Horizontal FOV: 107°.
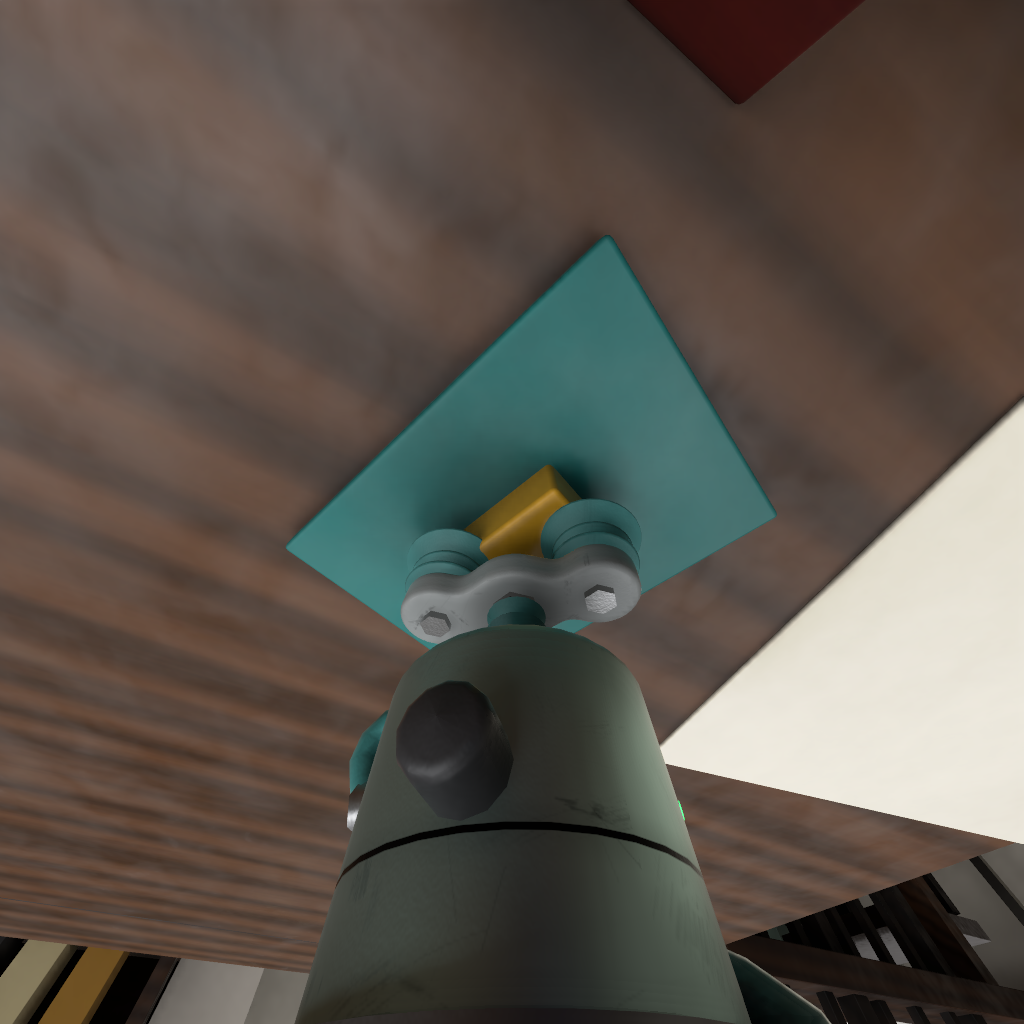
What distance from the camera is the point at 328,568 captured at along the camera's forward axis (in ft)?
0.511

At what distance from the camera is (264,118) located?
0.315ft

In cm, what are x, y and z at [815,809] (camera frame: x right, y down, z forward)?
(23.0, 22.6, 28.3)

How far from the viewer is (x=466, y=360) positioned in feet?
0.410

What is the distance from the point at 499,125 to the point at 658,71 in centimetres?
4.1

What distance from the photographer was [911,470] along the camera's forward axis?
14.5 cm

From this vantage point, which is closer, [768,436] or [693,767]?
[768,436]

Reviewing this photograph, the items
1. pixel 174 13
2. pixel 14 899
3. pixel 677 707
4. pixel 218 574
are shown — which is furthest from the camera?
pixel 14 899

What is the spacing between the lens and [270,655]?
0.197 metres

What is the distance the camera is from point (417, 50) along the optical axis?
0.090 metres

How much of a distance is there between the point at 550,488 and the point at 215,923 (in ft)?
2.114

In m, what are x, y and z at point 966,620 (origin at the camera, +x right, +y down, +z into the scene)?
(0.220, 0.053, 0.181)

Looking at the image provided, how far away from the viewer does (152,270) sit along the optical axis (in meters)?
0.112

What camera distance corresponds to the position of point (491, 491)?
5.44 inches

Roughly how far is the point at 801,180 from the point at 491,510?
130mm

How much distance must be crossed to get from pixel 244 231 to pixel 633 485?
0.472 feet

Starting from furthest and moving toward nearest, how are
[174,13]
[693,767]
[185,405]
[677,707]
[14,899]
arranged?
[14,899], [693,767], [677,707], [185,405], [174,13]

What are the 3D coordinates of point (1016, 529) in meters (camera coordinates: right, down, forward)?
(0.210, 0.007, 0.155)

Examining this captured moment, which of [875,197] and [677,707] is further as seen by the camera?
[677,707]

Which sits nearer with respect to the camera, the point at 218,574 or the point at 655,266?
the point at 655,266

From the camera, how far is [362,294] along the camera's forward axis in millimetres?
116

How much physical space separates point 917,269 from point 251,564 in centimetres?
26.3

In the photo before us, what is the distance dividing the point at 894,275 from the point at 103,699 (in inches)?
16.03
